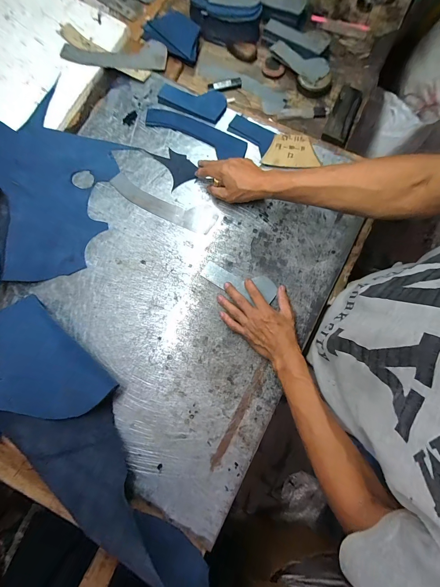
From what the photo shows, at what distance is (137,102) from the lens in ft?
1.882

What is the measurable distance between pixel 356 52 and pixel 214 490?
3.401 ft

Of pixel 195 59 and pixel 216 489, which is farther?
pixel 195 59

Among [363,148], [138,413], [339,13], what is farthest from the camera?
[363,148]

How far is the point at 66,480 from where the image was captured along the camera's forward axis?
15.54 inches

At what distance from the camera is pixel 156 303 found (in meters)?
0.498

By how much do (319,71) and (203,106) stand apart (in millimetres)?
277

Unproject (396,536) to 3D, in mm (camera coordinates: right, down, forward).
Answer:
(156, 215, 227)

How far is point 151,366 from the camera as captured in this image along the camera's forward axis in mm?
476

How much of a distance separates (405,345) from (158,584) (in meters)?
0.423

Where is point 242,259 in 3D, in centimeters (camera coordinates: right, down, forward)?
(4.4, -6.9, 51.5)

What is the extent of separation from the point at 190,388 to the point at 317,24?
94.4cm

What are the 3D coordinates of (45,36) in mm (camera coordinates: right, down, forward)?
(-387, -568, 569)

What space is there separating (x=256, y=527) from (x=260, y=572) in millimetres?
140

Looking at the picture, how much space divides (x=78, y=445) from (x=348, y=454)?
405 millimetres

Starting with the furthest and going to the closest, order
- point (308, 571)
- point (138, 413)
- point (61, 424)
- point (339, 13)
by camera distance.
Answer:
point (308, 571) > point (339, 13) > point (138, 413) > point (61, 424)

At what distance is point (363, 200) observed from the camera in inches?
14.74

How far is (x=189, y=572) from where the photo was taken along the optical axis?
37.5 centimetres

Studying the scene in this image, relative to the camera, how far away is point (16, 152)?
1.759 feet

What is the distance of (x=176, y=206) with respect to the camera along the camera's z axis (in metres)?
0.532

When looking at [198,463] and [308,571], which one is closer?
[198,463]

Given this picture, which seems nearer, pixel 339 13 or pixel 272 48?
pixel 272 48

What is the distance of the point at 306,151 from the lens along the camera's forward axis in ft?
1.788
